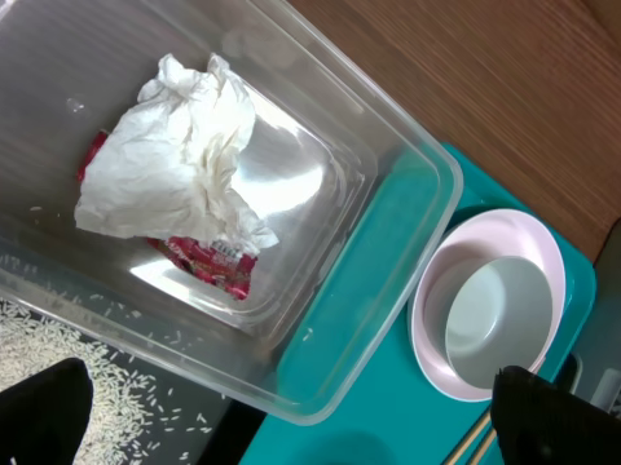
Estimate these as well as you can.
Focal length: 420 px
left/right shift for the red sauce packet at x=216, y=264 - Left 0.051 m.
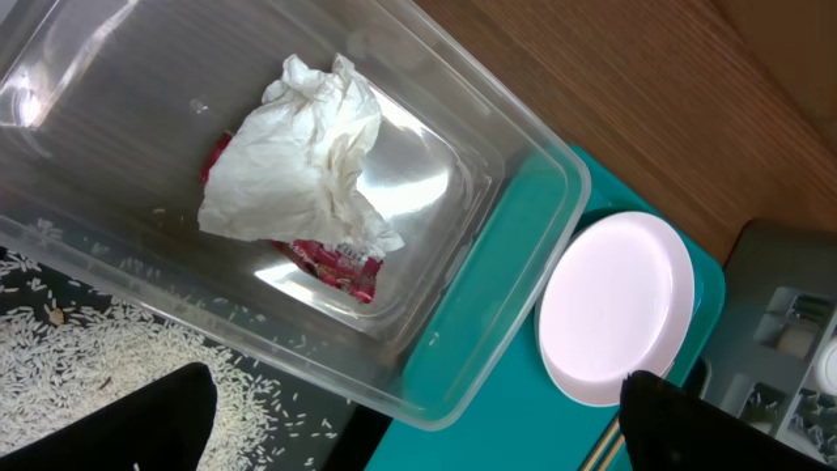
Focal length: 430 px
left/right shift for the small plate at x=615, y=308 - Right 0.191 m.
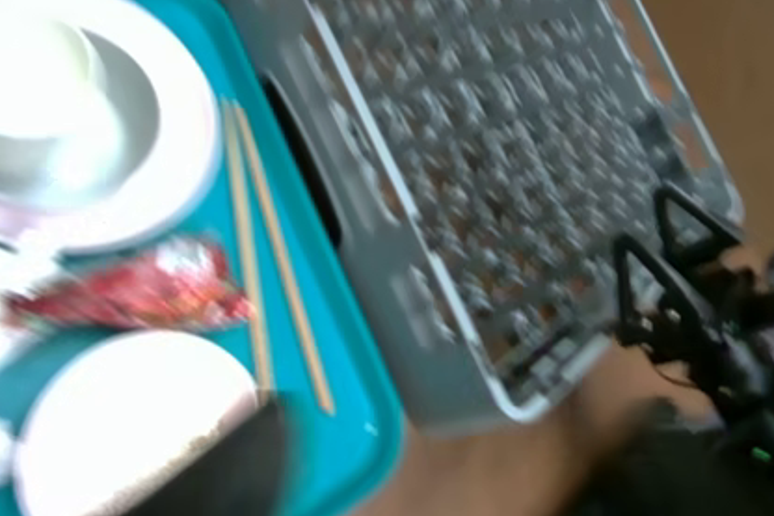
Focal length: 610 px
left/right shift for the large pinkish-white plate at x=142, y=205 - Left 0.209 m.
